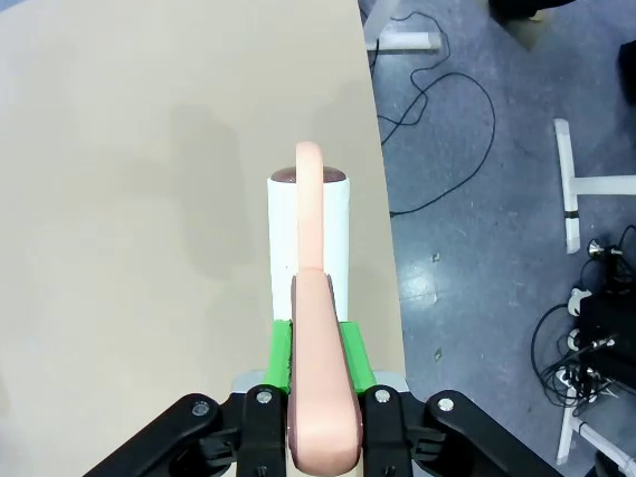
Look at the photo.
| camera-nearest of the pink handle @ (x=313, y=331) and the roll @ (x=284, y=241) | the pink handle |
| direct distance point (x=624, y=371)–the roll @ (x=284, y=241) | 127.4 cm |
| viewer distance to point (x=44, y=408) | 34.7 cm |
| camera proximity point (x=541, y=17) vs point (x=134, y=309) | point (x=134, y=309) |
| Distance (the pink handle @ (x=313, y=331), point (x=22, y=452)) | 48.4 cm |
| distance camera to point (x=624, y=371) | 93.9 cm |
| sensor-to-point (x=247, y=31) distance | 32.8 cm |
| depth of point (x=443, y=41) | 115.3 cm |
